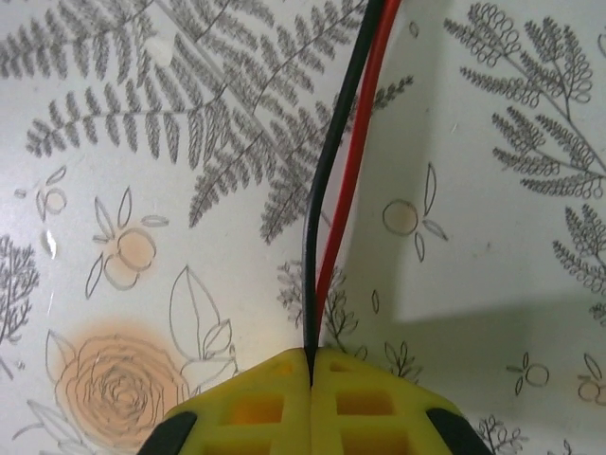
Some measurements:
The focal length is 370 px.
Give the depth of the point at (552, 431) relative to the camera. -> 9.2 cm
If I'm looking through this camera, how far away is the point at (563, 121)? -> 7.8 cm
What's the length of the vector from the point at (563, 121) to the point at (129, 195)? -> 10.2 cm
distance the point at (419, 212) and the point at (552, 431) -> 6.6 cm
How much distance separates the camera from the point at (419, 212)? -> 8.5 cm
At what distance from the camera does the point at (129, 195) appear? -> 9.2 cm
